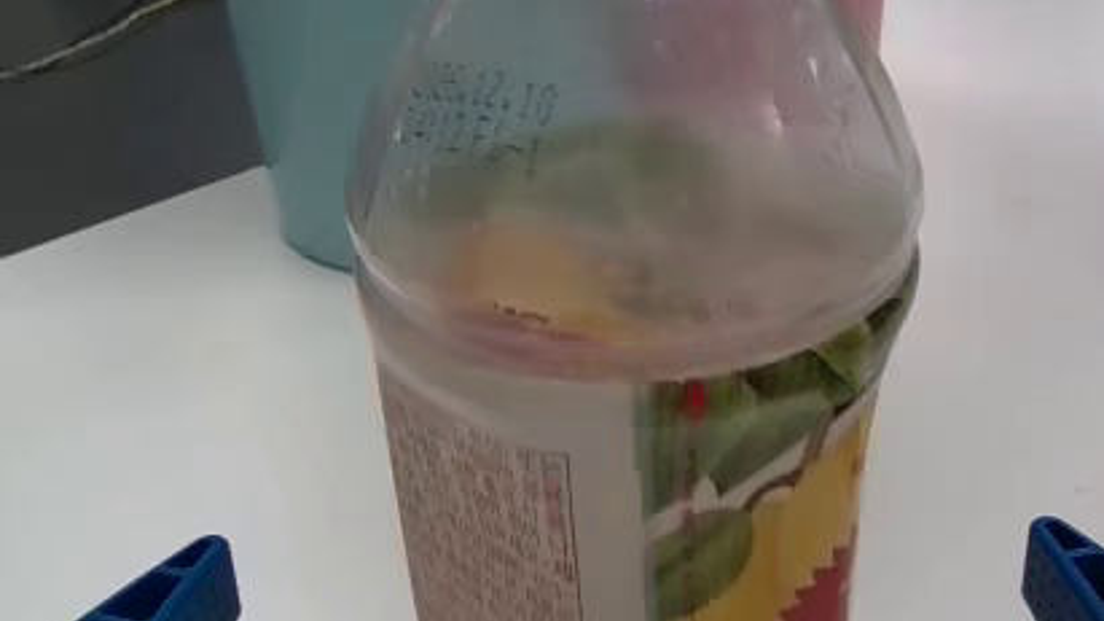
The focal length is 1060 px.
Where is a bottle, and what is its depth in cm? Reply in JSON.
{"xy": [637, 264], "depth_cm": 10.0}
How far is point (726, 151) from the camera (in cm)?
10.0
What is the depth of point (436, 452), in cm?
12.1
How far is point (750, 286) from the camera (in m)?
0.103
